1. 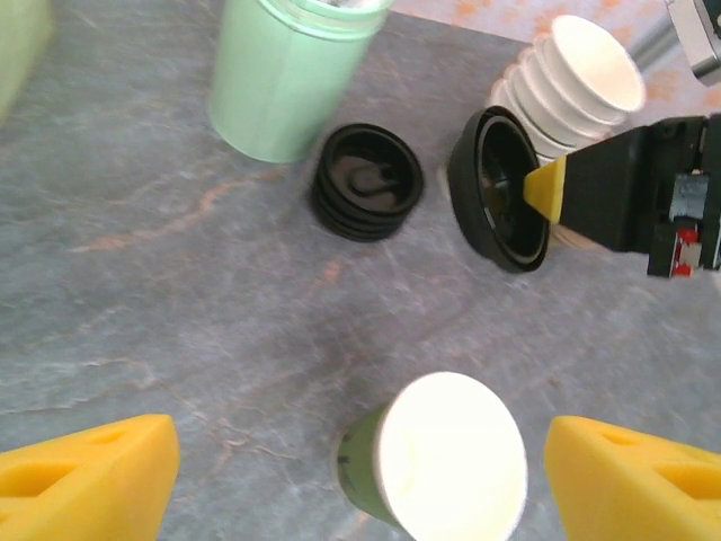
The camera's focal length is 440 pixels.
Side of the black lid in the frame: right.
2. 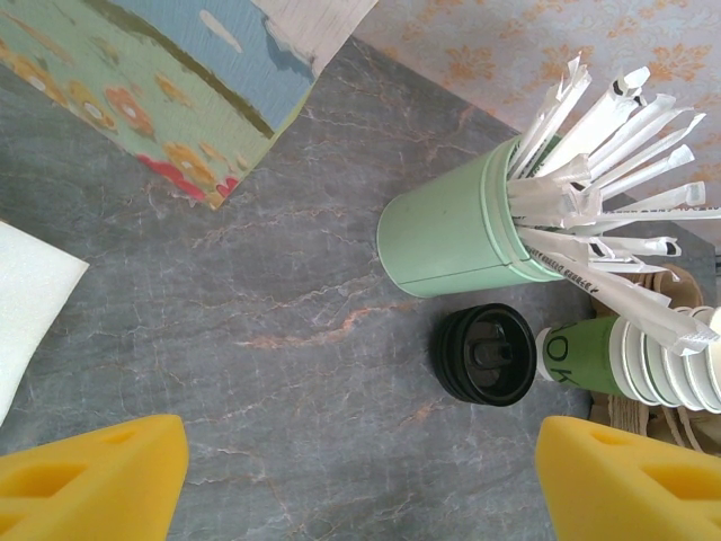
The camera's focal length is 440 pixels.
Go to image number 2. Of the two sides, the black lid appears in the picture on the right.
